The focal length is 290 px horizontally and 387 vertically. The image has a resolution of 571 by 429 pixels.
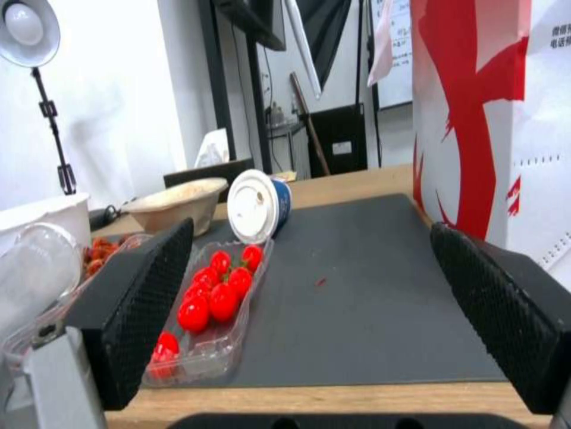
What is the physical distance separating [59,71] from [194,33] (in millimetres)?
420

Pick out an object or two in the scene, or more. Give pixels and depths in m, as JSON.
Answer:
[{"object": "white blue-lidded cup", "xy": [259, 206], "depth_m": 0.449}, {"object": "shallow beige bowl", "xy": [179, 206], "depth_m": 0.504}, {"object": "takeout bag", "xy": [493, 120], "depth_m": 0.218}]

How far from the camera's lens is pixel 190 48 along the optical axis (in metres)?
0.94

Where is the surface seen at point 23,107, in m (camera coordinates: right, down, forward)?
(-0.848, -0.263, 0.920)

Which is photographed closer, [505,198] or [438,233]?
[438,233]

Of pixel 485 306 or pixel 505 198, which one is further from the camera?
pixel 505 198

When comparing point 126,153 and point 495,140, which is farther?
point 126,153

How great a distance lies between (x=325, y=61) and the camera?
130.8cm

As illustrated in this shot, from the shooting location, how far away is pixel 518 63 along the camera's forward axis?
0.630 feet

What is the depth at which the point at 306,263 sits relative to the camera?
383 millimetres

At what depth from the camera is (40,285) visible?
363 mm

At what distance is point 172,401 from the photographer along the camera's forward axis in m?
0.23

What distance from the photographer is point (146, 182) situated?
2.889 feet

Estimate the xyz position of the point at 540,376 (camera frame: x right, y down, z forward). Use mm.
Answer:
(63, 30, 71)

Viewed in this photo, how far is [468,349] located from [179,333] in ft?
0.84

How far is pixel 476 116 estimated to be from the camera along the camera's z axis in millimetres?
237

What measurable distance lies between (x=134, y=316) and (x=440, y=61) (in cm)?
31.5

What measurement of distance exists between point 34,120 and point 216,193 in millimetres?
824
